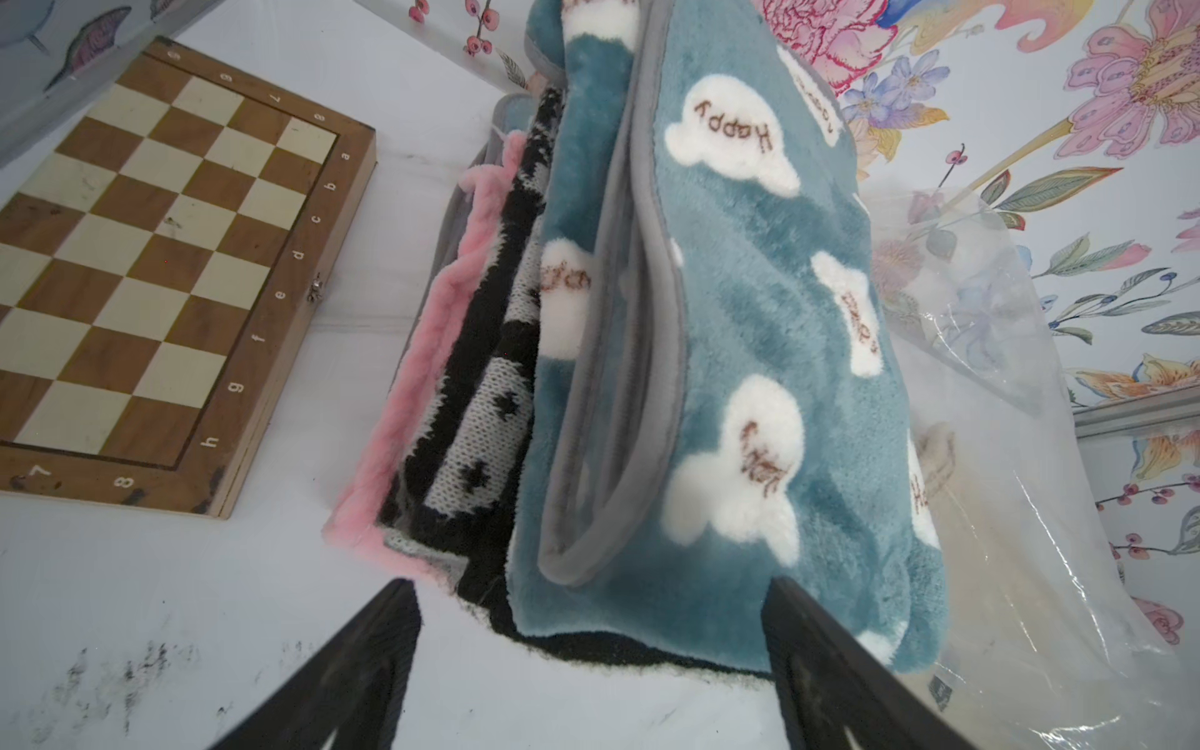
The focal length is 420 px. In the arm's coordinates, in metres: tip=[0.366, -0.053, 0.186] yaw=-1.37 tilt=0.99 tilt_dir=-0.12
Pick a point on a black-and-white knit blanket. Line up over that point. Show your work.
Black-and-white knit blanket: pixel (480, 415)
Where the gripper would land: (549, 600)
Gap right in the image ≈ -0.019 m
Gap up in the image ≈ 0.060 m
Image right, in the arm's axes = (cos(yaw), sin(yaw)) = (cos(-1.37), sin(-1.37)) = (0.199, -0.980)
Image up, in the arm's axes = (-sin(yaw), cos(yaw)) = (0.980, 0.199)
Move = gap right × image right + gap up × image up = -0.019 × (0.199, -0.980) + 0.060 × (0.980, 0.199) = (0.055, 0.031) m
Goal = tip + move = (0.366, -0.053) + (0.055, 0.031) = (0.421, -0.022) m
Distance to move = √(0.055² + 0.031²) = 0.063 m
Already lined up (within 0.02 m)? 0.063 ≥ 0.02, so no
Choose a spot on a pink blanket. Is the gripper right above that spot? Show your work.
Pink blanket: pixel (417, 364)
Where the gripper would land: (549, 600)
Gap right in the image ≈ -0.045 m
Gap up in the image ≈ 0.102 m
Image right, in the arm's axes = (cos(yaw), sin(yaw)) = (cos(-1.37), sin(-1.37)) = (0.199, -0.980)
Image up, in the arm's axes = (-sin(yaw), cos(yaw)) = (0.980, 0.199)
Move = gap right × image right + gap up × image up = -0.045 × (0.199, -0.980) + 0.102 × (0.980, 0.199) = (0.091, 0.064) m
Goal = tip + move = (0.366, -0.053) + (0.091, 0.064) = (0.457, 0.011) m
Distance to move = √(0.091² + 0.064²) = 0.111 m
Lined up (within 0.02 m)? 0.111 ≥ 0.02, so no
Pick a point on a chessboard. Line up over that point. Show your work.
Chessboard: pixel (141, 273)
Where the gripper would land: (549, 600)
Gap right in the image ≈ -0.173 m
Gap up in the image ≈ 0.131 m
Image right, in the arm's axes = (cos(yaw), sin(yaw)) = (cos(-1.37), sin(-1.37)) = (0.199, -0.980)
Image up, in the arm's axes = (-sin(yaw), cos(yaw)) = (0.980, 0.199)
Move = gap right × image right + gap up × image up = -0.173 × (0.199, -0.980) + 0.131 × (0.980, 0.199) = (0.094, 0.196) m
Goal = tip + move = (0.366, -0.053) + (0.094, 0.196) = (0.460, 0.143) m
Distance to move = √(0.094² + 0.196²) = 0.217 m
Already lined up (within 0.02 m)? 0.217 ≥ 0.02, so no
